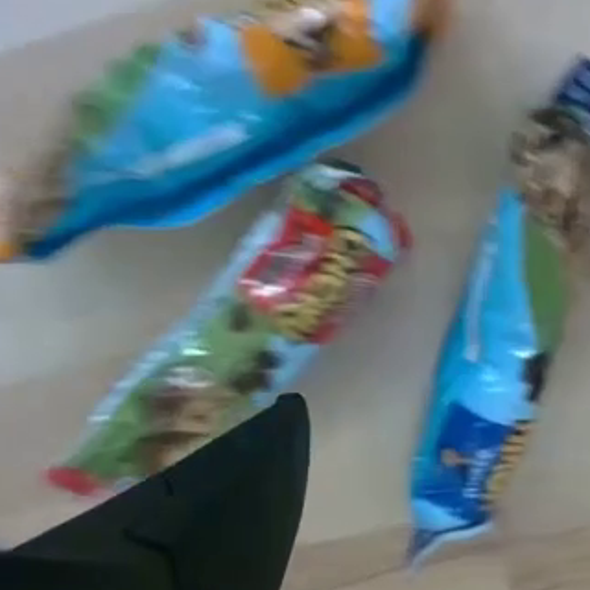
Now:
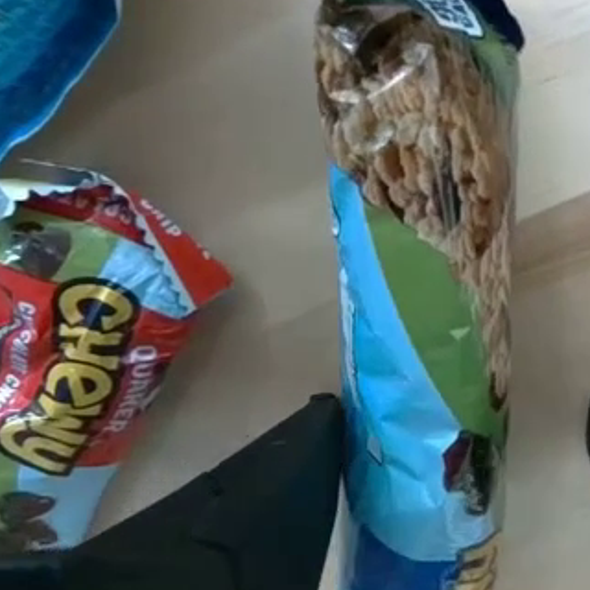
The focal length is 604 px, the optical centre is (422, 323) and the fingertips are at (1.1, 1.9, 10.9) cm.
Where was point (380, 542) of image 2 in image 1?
[467, 410]
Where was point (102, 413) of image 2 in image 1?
[331, 310]
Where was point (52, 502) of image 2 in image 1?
[282, 362]
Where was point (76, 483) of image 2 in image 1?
[299, 352]
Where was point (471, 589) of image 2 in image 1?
[513, 448]
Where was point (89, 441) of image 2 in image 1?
[321, 325]
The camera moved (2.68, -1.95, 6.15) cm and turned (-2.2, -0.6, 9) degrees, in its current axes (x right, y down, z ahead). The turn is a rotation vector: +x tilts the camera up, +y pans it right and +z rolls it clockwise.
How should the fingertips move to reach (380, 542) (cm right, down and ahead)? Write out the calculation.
In image 1: (467, 410)
Lens distortion: small
Without the rotation = (467, 410) rotated by (2.2, 0.6, -9) degrees = (484, 378)
Parallax in y = 378 − 542 = -164 px
Pixels from centre = 378 − 323 = 55 px
Depth = (focal length × move down − pixels from centre × move ahead) / parallax = (604 × (-1.95) − 55 × 6.15) / (-164) = (-1177.8 − 338.25) / (-164) = -1516.05 / (-164) = 9.2 cm
Right of the camera = (x − centre x) × depth / focal length = (380 − 422) × 9.2 / 604 = -0.6 cm
Down from the camera = (y − centre y) × depth / focal length = (542 − 323) × 9.2 / 604 = 3.3 cm
Offset = (right, down, depth) − fingertips = (-0.6, 3.3, 9.2) − (1.1, 1.9, 10.9) = (-1.7, 1.4, -1.7) cm
Between the fingers? yes
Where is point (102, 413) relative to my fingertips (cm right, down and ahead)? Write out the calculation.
In image 1: (331, 310)
Lens distortion: small
Without the rotation = (331, 310) rotated by (2.2, 0.6, -9) degrees = (335, 301)
Parallax in x = 335 − 102 = 233 px
Pixels from centre = 335 − 422 = -87 px
Depth = (focal length × move right − pixels from centre × move ahead) / parallax = (604 × 2.68 − (-87) × 6.15) / 233 = (1618.72 − (-535.05)) / 233 = 2153.77 / 233 = 9.2 cm
Right of the camera = (x − centre x) × depth / focal length = (102 − 422) × 9.2 / 604 = -4.9 cm
Down from the camera = (y − centre y) × depth / focal length = (413 − 323) × 9.2 / 604 = 1.4 cm
Offset = (right, down, depth) − fingertips = (-4.9, 1.4, 9.2) − (1.1, 1.9, 10.9) = (-6.0, -0.5, -1.7) cm
Between the fingers? no
